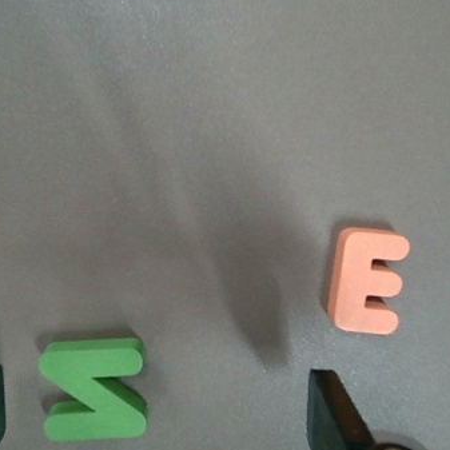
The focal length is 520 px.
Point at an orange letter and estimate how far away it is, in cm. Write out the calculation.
Pixel: (359, 309)
Edge pixels: (360, 331), (375, 229)
Span in the image = sqrt((375 - 360)**2 + (331 - 229)**2) = 103 px
Physical span ~ 3.2 cm
Distance = focal length * physical span / span in the image = 520 * 3.2 / 103 = 16.2 cm
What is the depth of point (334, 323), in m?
0.167
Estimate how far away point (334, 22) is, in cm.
15.6
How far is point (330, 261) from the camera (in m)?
0.165
